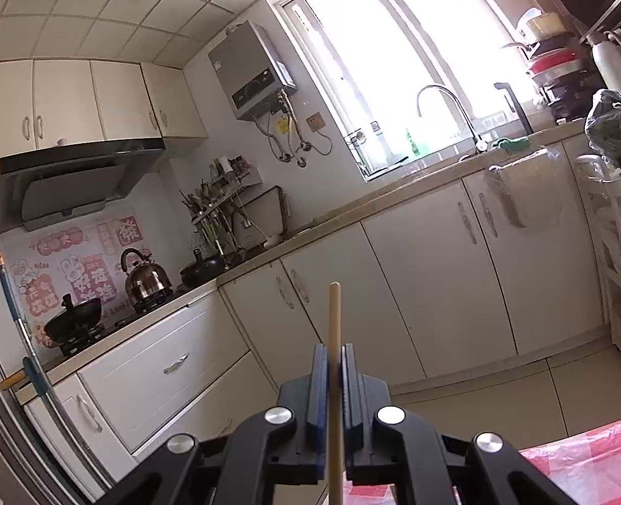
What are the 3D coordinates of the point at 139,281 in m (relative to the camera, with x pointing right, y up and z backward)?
(-0.828, -0.124, -1.349)

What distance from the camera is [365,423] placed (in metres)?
0.074

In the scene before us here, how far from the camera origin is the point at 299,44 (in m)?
1.551

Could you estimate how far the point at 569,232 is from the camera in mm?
740

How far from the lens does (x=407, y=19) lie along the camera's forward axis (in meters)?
1.301

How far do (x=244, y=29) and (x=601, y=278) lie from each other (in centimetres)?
205.9

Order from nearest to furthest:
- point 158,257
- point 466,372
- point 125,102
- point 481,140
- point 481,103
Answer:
1. point 466,372
2. point 481,140
3. point 481,103
4. point 125,102
5. point 158,257

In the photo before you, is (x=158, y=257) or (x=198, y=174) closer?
(x=158, y=257)

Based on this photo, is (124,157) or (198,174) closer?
(124,157)

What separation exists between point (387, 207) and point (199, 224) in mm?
1326

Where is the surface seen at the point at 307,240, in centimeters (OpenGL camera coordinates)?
(-1.0, 4.4, -117.6)

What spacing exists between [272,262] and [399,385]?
0.731 m

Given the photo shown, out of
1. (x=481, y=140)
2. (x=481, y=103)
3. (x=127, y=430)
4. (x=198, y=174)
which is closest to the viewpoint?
(x=127, y=430)

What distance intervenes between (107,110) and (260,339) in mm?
1476

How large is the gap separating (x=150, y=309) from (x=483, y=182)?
54.62 inches

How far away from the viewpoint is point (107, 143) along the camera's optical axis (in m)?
1.177

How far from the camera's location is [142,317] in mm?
1051

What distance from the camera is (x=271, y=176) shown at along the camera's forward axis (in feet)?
5.861

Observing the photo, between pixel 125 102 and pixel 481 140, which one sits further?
pixel 125 102

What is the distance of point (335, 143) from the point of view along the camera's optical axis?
1590 mm

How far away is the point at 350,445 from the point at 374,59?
1.799 metres

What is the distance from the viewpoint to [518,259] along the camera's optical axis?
847mm

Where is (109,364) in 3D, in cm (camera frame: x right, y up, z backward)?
(-70.4, -36.6, -87.0)
